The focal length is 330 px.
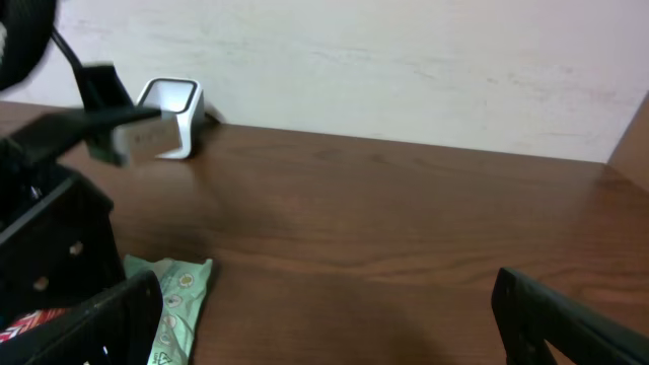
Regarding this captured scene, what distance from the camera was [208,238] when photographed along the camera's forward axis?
0.343m

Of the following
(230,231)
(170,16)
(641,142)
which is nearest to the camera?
(230,231)

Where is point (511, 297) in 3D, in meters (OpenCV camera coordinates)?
(0.050, 0.031, 0.087)

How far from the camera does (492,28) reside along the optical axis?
512mm

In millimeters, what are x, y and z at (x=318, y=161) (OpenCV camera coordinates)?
(-4, -30, 513)

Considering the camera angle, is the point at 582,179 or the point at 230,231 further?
the point at 582,179

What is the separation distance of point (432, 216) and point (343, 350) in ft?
0.728

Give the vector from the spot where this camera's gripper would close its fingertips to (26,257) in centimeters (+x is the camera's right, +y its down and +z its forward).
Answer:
(-12.1, -0.4, 4.0)

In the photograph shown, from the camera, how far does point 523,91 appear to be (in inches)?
21.96

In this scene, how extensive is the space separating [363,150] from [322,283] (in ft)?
0.987

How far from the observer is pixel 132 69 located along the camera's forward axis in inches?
22.04

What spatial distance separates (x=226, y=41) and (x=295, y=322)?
454 mm

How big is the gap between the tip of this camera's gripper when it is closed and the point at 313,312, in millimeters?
199

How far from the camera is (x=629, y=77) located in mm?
542

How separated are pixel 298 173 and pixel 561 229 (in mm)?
354

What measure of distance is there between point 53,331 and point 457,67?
1.949 ft

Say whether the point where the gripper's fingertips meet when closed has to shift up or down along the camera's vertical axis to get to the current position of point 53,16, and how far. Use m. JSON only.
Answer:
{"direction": "up", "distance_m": 0.104}

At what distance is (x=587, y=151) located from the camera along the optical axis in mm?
607

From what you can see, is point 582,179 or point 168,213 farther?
point 582,179

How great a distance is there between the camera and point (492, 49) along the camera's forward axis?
0.527 meters

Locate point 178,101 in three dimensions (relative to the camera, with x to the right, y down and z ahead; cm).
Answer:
(-21.0, -11.7, 48.4)

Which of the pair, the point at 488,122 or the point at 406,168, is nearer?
the point at 406,168

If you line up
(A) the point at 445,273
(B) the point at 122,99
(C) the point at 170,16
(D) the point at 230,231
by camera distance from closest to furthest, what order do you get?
1. (B) the point at 122,99
2. (A) the point at 445,273
3. (D) the point at 230,231
4. (C) the point at 170,16

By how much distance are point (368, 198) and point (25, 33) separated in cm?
36.6

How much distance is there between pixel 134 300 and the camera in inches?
3.17

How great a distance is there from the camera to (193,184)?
0.429 meters

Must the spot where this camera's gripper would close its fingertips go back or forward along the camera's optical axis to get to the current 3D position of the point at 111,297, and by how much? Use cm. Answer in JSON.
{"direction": "back", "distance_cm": 1.8}
